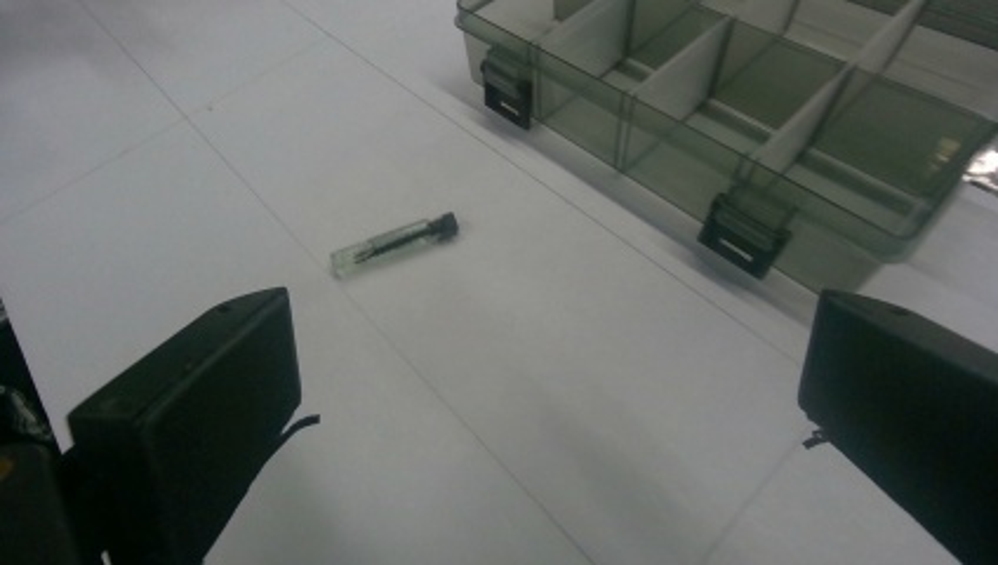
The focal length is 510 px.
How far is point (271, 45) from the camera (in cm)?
29.7
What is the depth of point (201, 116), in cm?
27.0
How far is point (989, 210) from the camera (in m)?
0.194
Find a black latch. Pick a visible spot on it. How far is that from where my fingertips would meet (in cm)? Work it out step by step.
Where the fingertips would meet: pixel (538, 311), depth: about 11.2 cm
Black latch: pixel (742, 241), depth: about 17.6 cm
Ahead = object depth - fingertip depth = 17.6 - 11.2 = 6.4 cm
Right of the fingertips: about 7.6 cm
Down from the fingertips: about -2.1 cm
Distance = sqrt(ahead^2 + right^2 + down^2) = sqrt(6.4^2 + 7.6^2 + (-2.1)^2) = 10.2 cm
